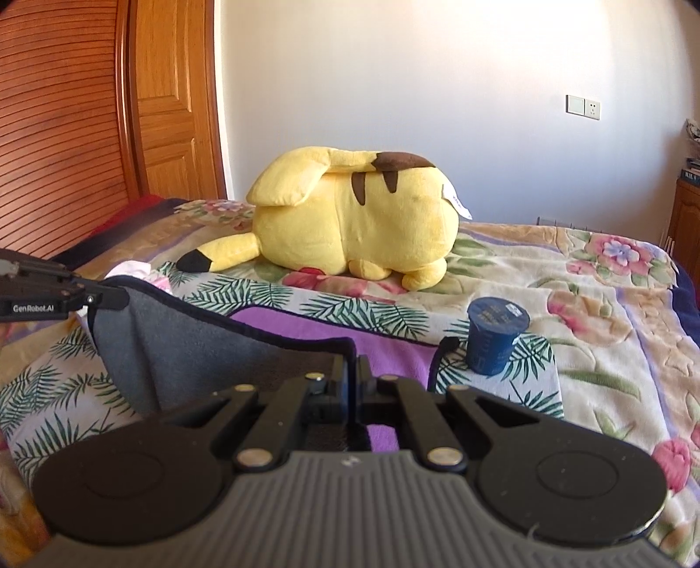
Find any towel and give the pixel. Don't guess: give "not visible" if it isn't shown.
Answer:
[184, 345]
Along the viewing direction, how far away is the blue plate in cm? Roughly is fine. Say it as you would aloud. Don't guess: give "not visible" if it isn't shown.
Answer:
not visible
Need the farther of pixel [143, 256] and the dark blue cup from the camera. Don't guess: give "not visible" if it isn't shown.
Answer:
pixel [143, 256]
